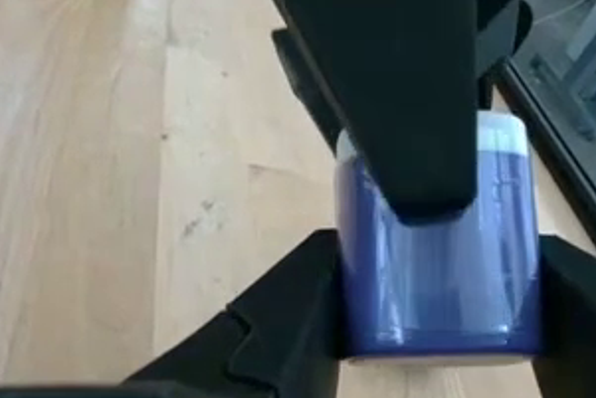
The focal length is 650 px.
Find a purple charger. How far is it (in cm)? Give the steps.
Position in the image: (440, 280)
Edges: (341, 248), (536, 233)
Size in the image = √((536 − 341)² + (248 − 233)²) = 196 px
True size ≈ 2.7 cm
Distance from the camera = focal length × true size ÷ size in the image = 650 × 2.7 ÷ 196 = 9.0 cm
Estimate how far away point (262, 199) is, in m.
0.334
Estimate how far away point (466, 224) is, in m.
0.084
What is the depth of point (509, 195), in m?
0.087
